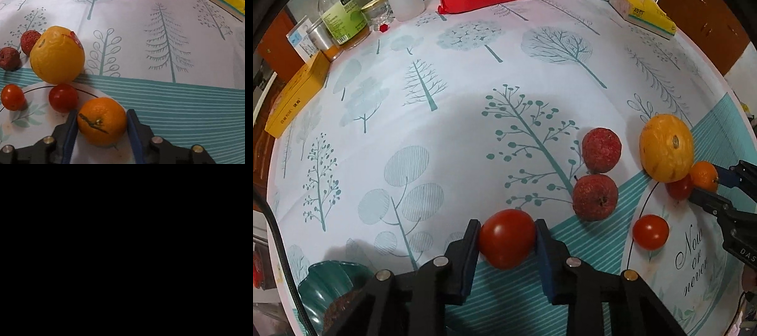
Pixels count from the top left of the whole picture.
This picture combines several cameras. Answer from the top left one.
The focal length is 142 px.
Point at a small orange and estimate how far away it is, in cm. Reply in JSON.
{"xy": [102, 121], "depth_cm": 9.7}
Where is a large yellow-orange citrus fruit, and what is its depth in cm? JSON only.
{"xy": [58, 54], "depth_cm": 11.0}
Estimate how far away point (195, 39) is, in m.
0.164
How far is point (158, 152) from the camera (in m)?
0.066
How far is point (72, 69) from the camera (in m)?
0.119
